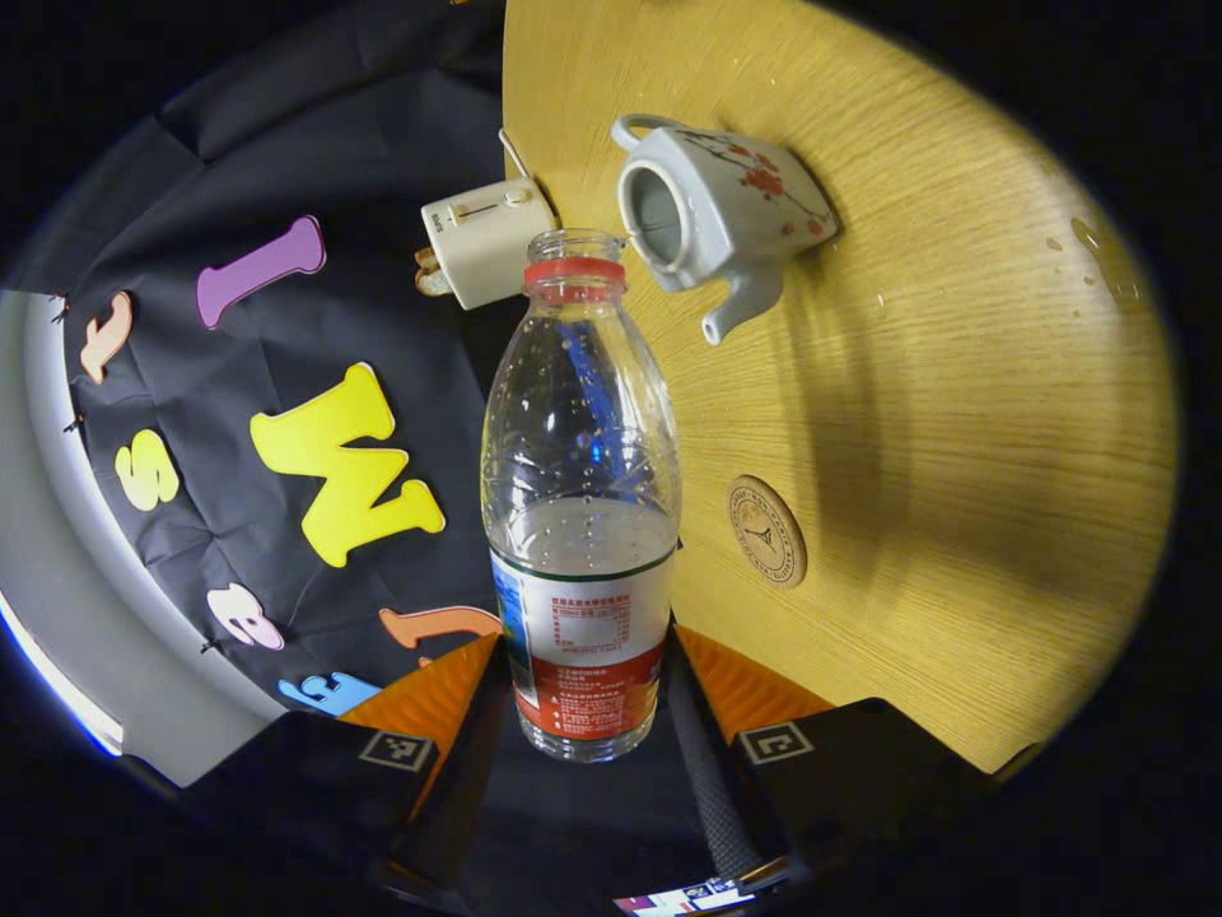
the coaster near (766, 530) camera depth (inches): 12.4
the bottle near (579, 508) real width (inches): 2.1
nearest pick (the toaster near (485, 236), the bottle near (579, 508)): bottle
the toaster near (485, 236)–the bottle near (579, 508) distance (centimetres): 43.7
